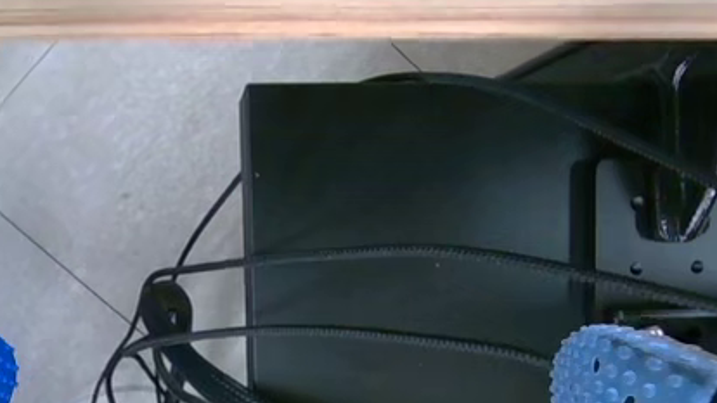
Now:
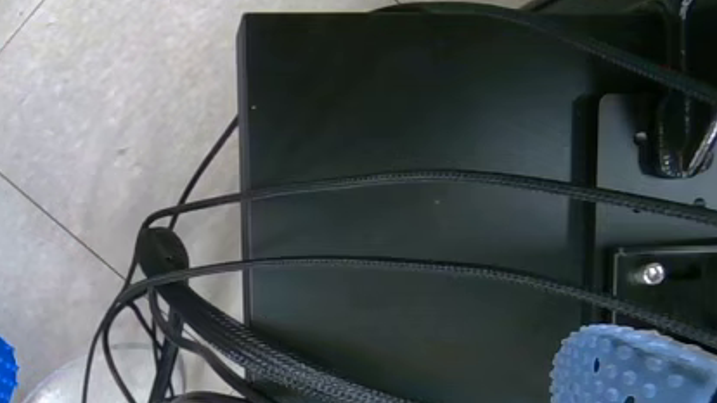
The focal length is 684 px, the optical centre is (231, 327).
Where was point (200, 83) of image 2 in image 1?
[202, 129]
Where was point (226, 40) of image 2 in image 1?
[229, 86]
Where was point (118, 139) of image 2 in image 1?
[122, 183]
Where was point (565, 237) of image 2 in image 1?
[565, 297]
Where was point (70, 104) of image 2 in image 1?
[74, 149]
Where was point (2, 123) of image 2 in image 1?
[8, 168]
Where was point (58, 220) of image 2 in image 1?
[62, 263]
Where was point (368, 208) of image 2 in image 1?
[369, 272]
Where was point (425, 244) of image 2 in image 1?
[426, 308]
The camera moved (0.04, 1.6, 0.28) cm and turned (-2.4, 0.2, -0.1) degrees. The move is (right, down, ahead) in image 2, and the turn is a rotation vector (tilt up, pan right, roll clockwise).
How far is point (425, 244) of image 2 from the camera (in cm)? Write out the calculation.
Match in image 1: (426, 308)
Lens distortion: small
With the camera's turn undone = (426, 308) rotated by (2.4, -0.2, 0.1) degrees = (424, 280)
Shift in y = 280 − 244 = 36 px
Pixels from centre = 280 − 327 = -47 px
Depth = (focal length × move down − pixels from centre × move ahead) / shift = (684 × 1.6 − (-47) × 0.28) / 36 = (1094.4 − (-13.16)) / 36 = 1107.56 / 36 = 30.8 cm
